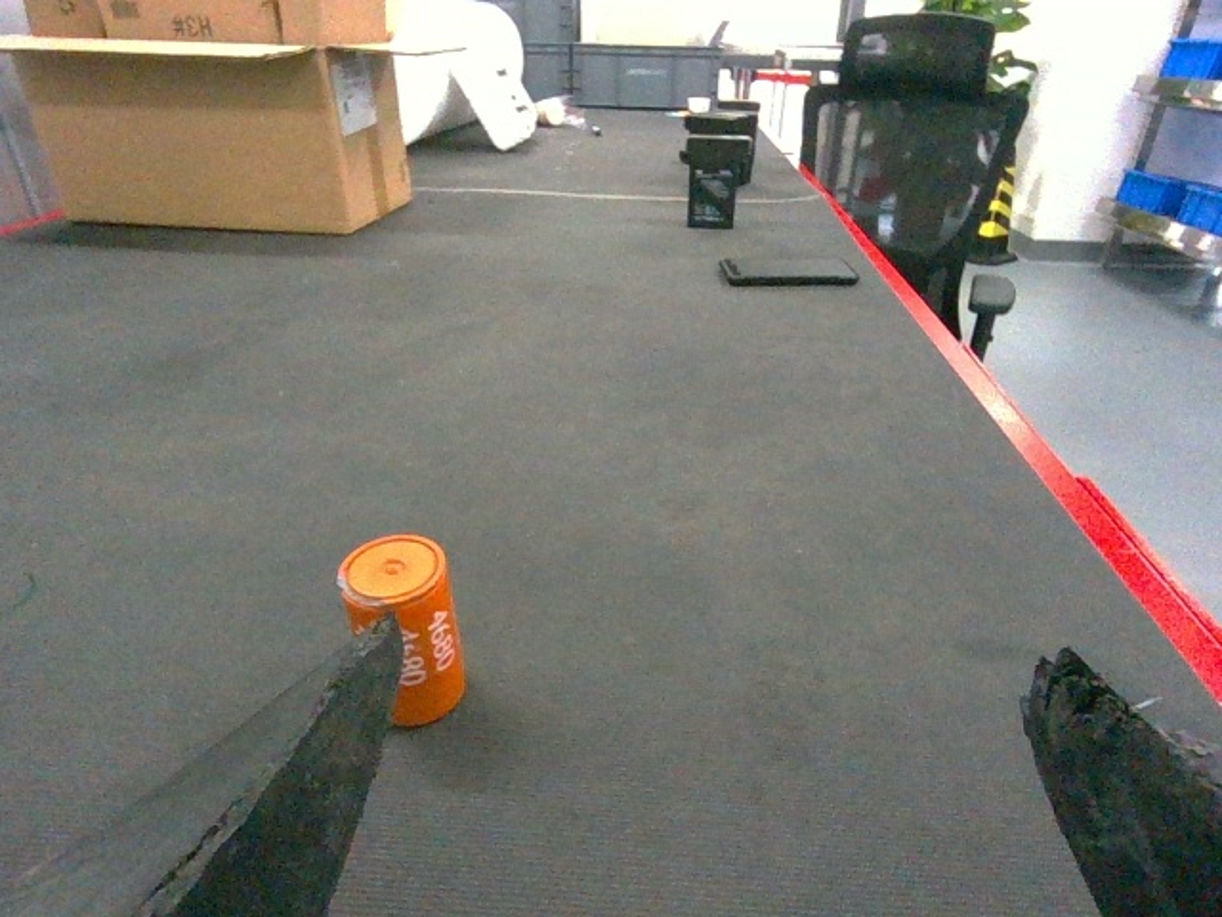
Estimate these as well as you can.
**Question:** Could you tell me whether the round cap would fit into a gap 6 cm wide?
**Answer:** Yep.

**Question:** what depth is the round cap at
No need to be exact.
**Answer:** Roughly 33 cm.

